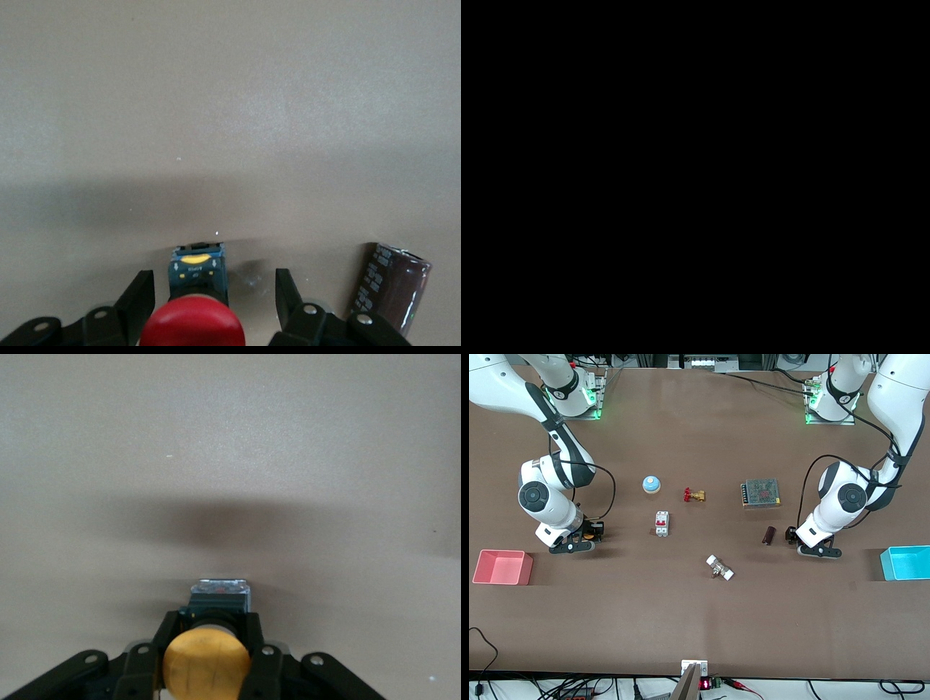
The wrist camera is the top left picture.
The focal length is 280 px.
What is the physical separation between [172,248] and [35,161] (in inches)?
3.70

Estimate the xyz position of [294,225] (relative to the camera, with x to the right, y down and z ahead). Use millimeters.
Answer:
(39, 31, 176)

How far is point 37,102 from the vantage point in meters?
0.159

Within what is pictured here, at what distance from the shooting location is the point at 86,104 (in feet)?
0.527

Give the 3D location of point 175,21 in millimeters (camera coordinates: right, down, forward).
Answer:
(-33, -89, 161)

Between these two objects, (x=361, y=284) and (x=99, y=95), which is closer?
(x=99, y=95)

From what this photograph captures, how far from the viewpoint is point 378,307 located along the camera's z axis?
0.537 ft

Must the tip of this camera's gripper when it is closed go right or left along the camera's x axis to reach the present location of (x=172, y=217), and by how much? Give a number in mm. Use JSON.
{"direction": "left", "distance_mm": 27}

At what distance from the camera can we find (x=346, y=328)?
4.15 inches

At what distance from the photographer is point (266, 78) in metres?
0.167

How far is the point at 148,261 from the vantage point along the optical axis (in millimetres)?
170

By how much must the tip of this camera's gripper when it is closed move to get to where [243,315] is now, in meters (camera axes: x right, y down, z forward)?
(0.017, 0.027, 0.013)

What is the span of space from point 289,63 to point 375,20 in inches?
2.36

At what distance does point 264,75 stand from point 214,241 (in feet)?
0.346

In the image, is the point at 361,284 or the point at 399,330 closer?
the point at 399,330

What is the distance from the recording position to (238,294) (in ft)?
0.579

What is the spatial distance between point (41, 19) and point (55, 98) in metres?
0.043

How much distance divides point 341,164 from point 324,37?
0.078 metres

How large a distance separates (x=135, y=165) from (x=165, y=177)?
0.019 m

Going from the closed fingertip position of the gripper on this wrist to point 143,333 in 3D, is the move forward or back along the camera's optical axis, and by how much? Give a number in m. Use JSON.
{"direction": "back", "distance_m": 0.063}

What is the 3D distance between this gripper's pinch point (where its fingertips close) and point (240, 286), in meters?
0.021

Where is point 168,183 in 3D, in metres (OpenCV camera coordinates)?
(-0.039, 0.004, 0.168)

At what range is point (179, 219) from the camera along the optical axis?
17.0 centimetres

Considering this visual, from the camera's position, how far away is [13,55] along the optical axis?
0.156 meters
